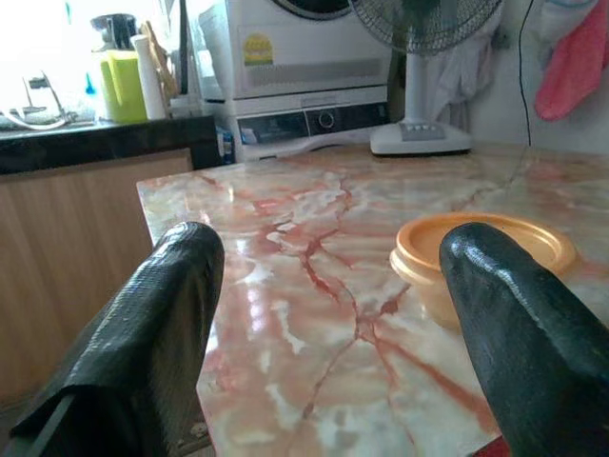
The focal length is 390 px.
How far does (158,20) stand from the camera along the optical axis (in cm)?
126.9

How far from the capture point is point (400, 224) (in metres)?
0.477

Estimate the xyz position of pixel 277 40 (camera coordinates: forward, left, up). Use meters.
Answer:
(1.030, 0.082, 0.500)

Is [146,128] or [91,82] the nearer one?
[146,128]

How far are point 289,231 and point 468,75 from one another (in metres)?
0.827

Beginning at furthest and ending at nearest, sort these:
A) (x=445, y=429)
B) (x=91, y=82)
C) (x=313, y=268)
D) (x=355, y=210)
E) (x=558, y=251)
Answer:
(x=91, y=82) > (x=355, y=210) > (x=313, y=268) > (x=558, y=251) > (x=445, y=429)

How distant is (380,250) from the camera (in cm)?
41.2

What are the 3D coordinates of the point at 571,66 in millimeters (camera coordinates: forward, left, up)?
(824, -568, 346)

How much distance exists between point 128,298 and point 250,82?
1068 millimetres

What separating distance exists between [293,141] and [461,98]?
483 mm

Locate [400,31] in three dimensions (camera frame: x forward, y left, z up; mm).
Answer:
(808, -195, 411)

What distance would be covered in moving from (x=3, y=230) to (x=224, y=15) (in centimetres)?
79.7

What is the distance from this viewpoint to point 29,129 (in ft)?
3.783

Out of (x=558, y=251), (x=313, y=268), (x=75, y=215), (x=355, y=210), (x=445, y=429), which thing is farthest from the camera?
(x=75, y=215)

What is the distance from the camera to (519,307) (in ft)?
0.224

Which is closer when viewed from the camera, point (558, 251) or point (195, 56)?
point (558, 251)

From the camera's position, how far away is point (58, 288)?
110.3 centimetres

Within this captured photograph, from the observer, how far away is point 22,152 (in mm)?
964

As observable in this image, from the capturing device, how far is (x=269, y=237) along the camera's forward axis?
0.471 m

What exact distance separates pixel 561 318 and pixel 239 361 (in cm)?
23.3

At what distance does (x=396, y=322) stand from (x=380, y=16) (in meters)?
0.733

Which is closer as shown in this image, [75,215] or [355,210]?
[355,210]

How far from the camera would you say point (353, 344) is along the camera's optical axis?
0.271m
